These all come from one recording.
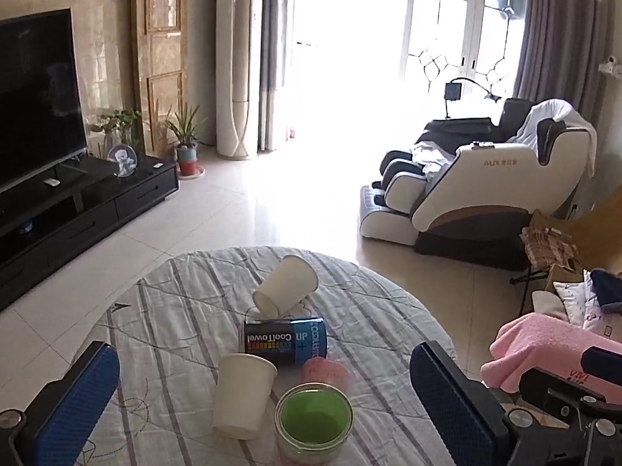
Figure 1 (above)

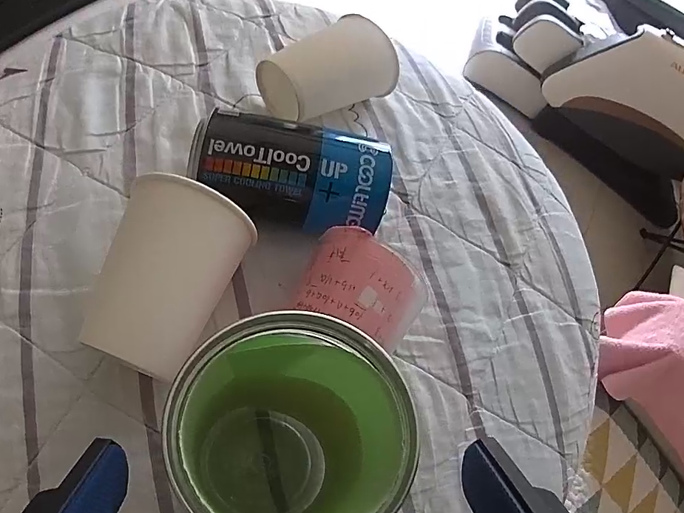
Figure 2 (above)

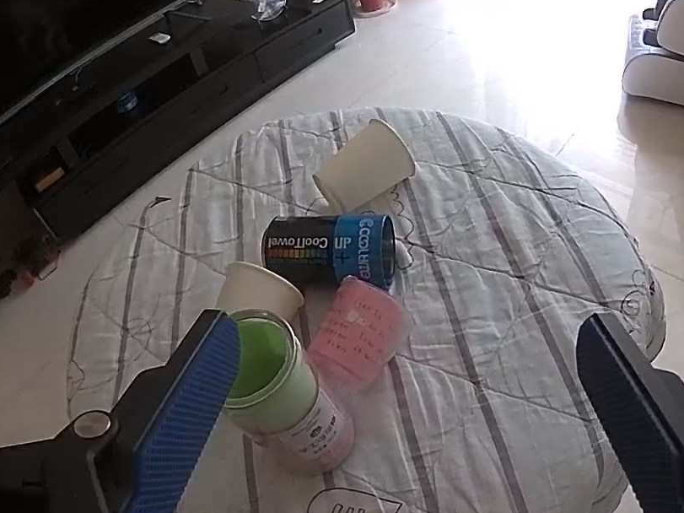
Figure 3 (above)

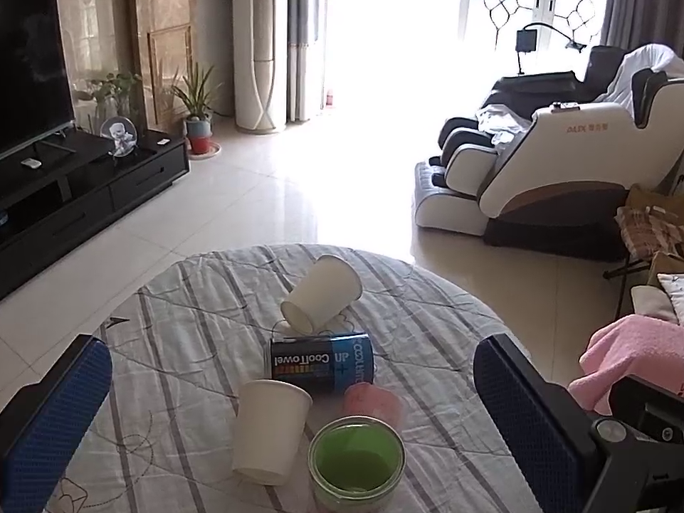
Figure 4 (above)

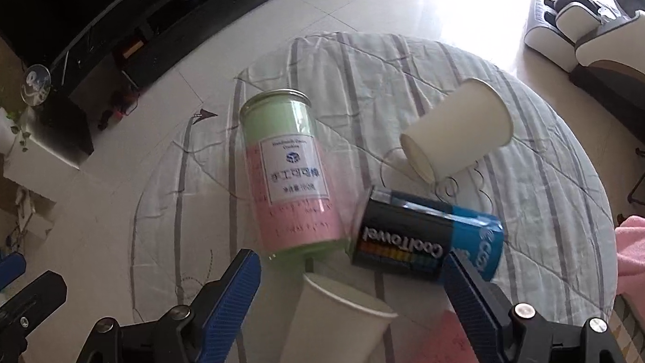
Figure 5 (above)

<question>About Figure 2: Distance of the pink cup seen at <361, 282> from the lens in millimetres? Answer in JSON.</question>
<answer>{"result_mm": 212}</answer>
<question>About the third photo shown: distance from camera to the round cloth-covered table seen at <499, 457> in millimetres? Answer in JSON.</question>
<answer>{"result_mm": 333}</answer>
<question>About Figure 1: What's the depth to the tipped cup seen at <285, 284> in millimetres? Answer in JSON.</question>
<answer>{"result_mm": 520}</answer>
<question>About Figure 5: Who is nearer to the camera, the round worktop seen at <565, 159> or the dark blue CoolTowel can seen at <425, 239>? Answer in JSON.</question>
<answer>{"result": "dark blue CoolTowel can"}</answer>
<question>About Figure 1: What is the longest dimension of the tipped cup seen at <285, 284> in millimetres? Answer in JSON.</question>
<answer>{"result_mm": 108}</answer>
